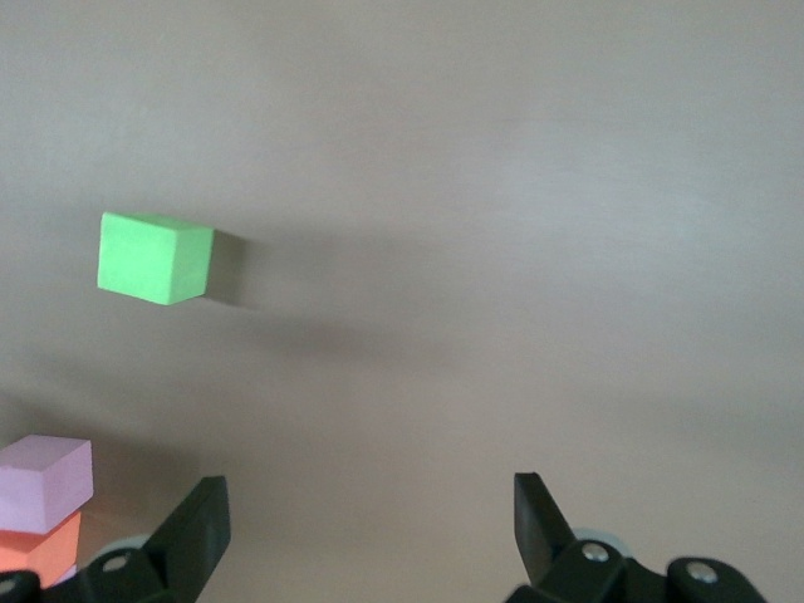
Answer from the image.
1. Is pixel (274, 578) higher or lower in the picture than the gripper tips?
lower
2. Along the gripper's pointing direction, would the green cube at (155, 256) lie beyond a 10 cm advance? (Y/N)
Y
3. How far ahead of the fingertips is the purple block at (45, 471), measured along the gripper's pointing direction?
241 mm
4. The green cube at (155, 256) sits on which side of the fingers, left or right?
left
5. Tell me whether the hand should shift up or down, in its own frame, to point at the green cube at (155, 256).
up
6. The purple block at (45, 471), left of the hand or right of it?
left
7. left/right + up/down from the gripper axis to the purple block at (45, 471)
295 mm to the left, 113 mm down
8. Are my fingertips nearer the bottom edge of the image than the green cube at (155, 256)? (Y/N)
Y
